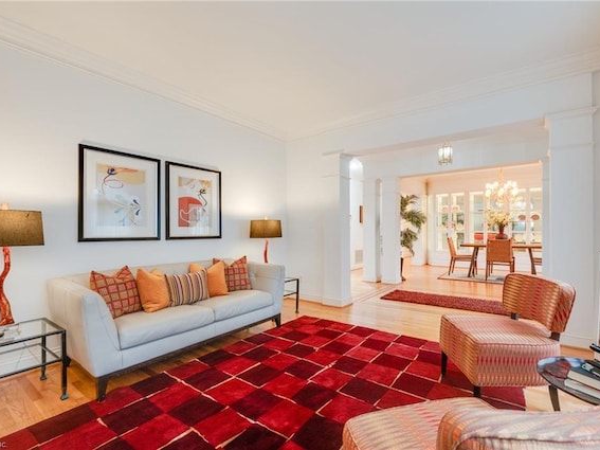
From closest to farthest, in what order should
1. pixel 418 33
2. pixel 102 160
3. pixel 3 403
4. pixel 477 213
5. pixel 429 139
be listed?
pixel 3 403 < pixel 418 33 < pixel 102 160 < pixel 429 139 < pixel 477 213

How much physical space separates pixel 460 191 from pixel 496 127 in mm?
6564

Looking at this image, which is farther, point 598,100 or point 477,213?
point 477,213

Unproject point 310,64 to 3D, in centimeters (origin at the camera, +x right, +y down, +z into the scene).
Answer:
(11, -165, 310)

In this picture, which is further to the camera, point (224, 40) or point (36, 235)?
point (224, 40)

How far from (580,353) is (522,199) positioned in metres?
6.78

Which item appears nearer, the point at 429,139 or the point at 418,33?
the point at 418,33

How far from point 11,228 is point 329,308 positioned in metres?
3.67

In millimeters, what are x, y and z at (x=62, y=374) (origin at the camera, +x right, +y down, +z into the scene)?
(-1676, 1058, 2194)

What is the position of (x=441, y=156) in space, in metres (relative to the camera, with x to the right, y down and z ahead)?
(2.16, -1.04, 4.51)

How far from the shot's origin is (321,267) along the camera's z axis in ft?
16.3

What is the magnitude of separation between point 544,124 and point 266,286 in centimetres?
367

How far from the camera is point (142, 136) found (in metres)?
3.45

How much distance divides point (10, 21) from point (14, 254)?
189 cm

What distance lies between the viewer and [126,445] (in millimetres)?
1722

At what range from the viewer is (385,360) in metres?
2.74

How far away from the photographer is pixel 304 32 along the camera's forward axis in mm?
2619

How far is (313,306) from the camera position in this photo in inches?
186

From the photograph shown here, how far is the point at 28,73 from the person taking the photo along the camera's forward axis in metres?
2.70

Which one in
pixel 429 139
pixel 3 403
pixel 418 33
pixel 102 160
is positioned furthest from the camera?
pixel 429 139

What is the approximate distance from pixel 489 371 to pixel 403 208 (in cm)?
658

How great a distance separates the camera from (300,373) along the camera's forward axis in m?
2.51

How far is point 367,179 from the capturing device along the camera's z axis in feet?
23.2
